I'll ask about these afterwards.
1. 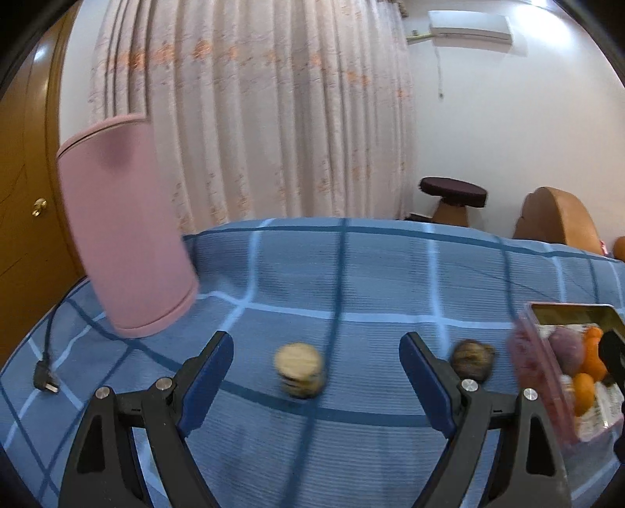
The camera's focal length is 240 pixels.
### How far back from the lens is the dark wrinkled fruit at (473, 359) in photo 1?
Roughly 145 mm.

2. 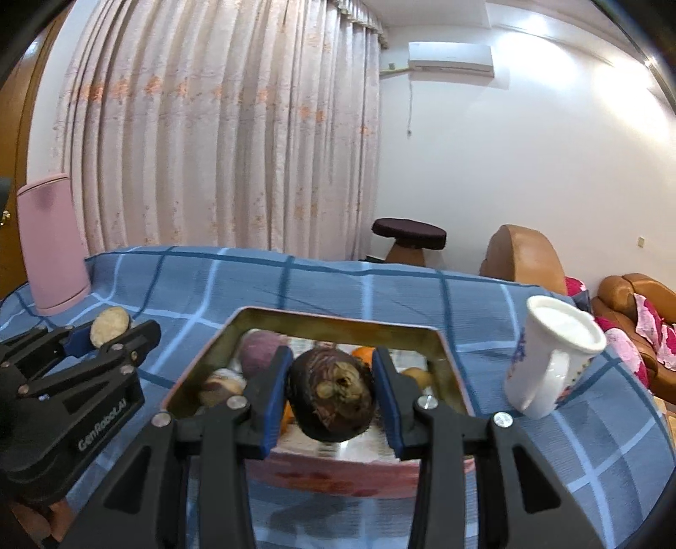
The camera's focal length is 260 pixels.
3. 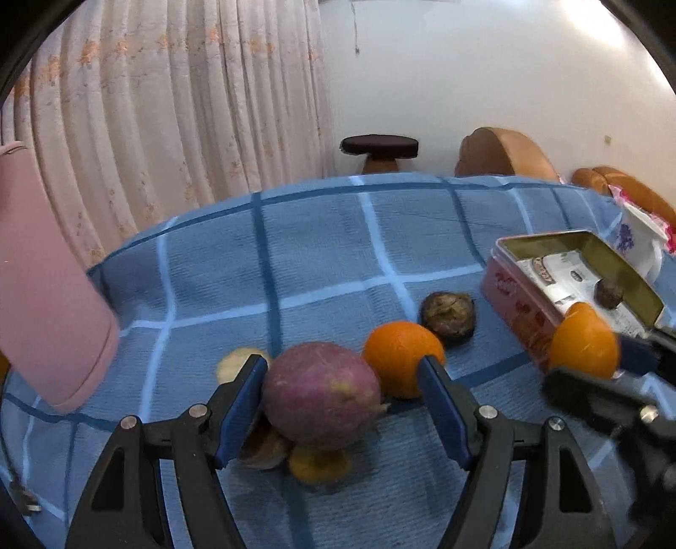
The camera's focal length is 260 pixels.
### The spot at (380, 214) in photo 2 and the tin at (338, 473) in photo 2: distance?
Roughly 2613 mm.

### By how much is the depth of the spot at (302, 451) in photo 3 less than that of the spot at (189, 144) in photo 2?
845 mm.

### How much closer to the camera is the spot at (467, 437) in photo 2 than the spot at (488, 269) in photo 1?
167 mm.

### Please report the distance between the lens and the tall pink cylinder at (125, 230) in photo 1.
Roughly 173 mm.

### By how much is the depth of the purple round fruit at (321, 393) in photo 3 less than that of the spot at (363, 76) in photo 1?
1159 mm.

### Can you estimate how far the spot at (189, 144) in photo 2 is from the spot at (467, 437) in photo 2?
Roughly 1343 mm.

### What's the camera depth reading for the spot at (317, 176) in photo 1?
Roughly 1231 mm.

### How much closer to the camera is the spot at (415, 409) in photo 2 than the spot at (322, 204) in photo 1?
1239 mm.

